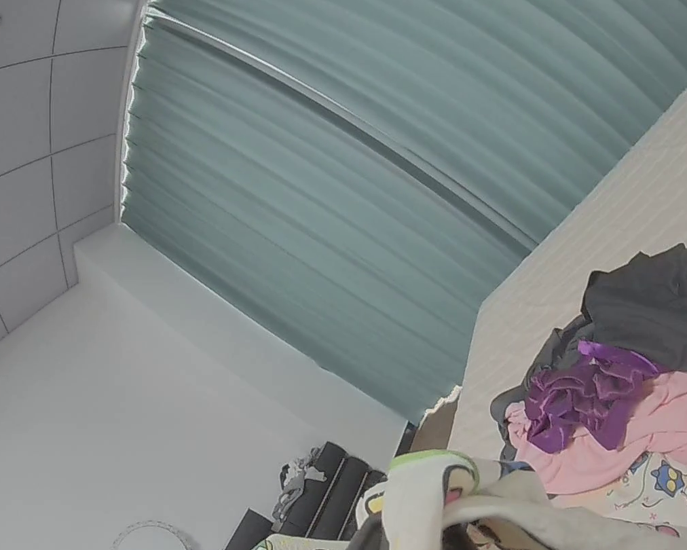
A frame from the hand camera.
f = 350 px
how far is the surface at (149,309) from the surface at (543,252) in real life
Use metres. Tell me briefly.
I get 2.40 meters.
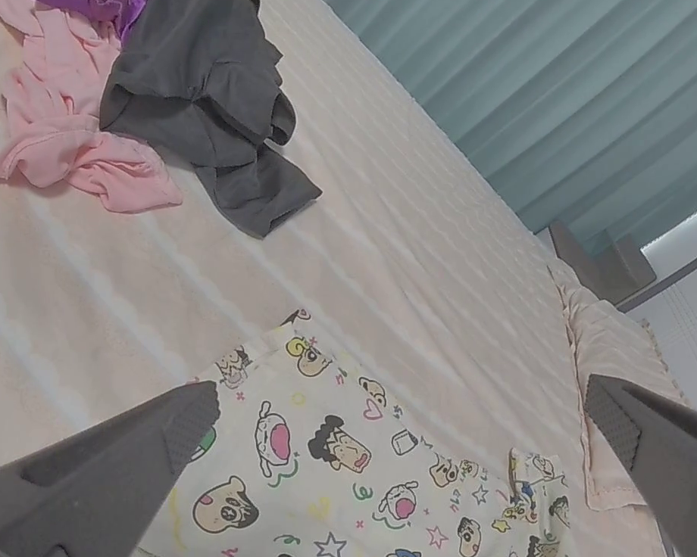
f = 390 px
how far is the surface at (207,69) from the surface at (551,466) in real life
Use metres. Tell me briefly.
I get 0.72 meters.
